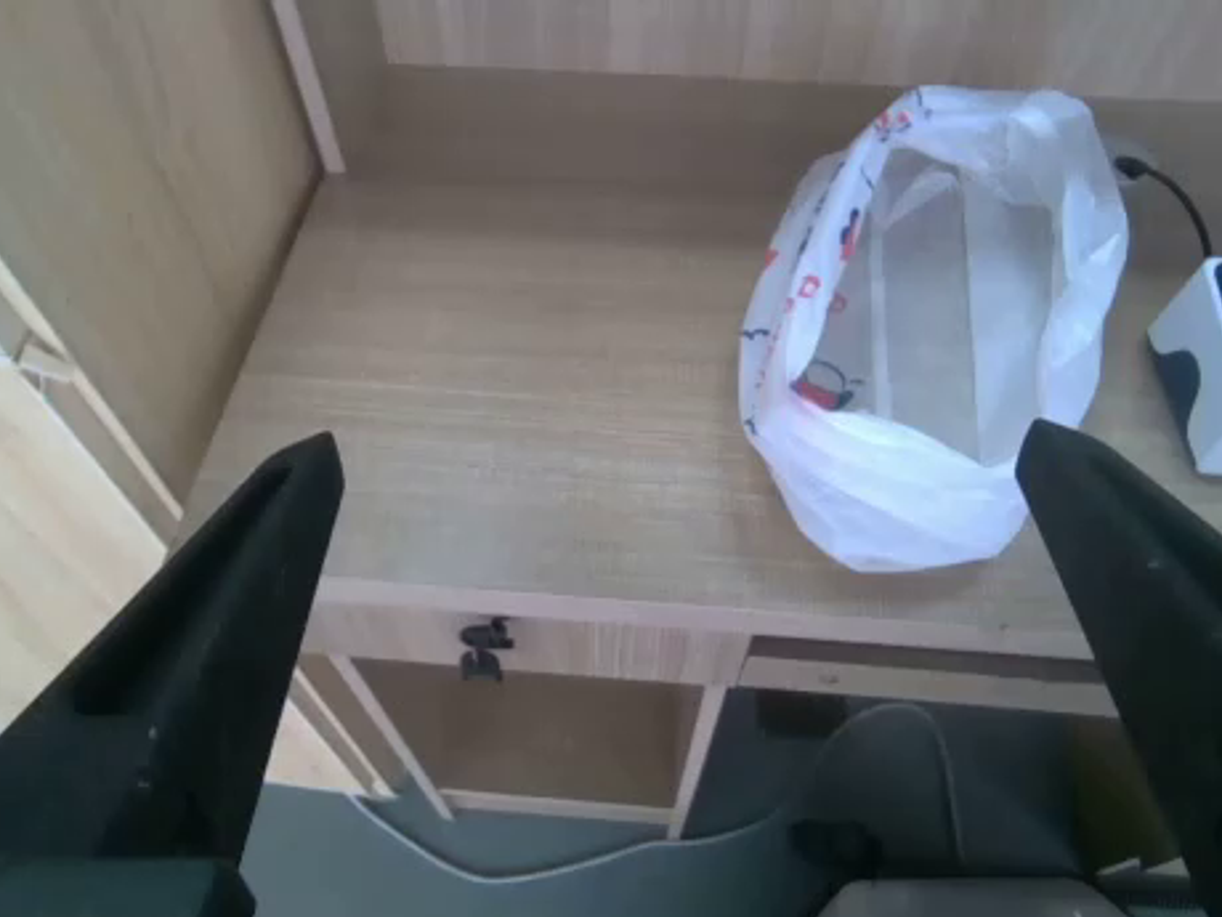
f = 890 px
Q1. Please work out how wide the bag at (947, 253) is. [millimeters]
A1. Probably around 190 mm.

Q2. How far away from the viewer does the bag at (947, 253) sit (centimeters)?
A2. I'd estimate 59 cm.

